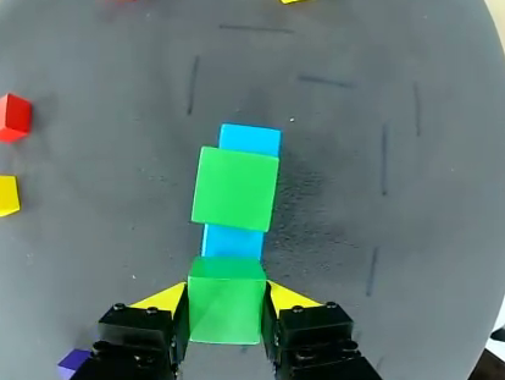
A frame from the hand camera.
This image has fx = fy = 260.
Width-wise, the green cube at (236, 181) comes in at 0.030 m.
